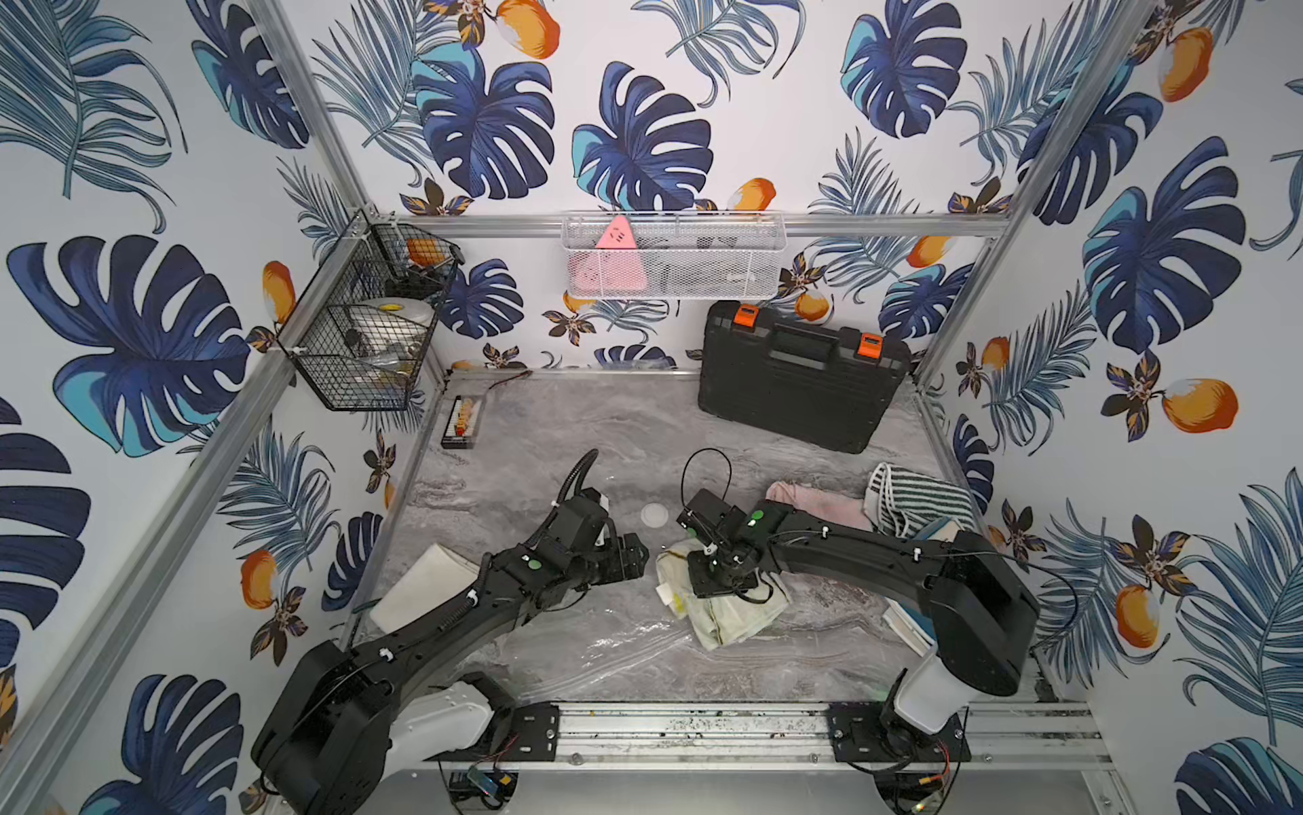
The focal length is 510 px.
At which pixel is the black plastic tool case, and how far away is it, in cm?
(753, 369), 93.8 cm
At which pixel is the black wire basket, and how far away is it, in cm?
(359, 335), 85.9 cm
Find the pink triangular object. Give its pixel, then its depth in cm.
(615, 266), 89.9 cm
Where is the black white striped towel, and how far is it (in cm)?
(896, 498), 98.3 cm
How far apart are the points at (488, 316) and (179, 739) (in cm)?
85.6
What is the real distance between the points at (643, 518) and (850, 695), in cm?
45.0
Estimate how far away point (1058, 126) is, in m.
0.82
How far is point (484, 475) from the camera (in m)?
1.05
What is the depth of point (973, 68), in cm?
77.1
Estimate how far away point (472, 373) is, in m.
1.27
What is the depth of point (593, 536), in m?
0.67
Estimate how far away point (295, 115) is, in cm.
78.2
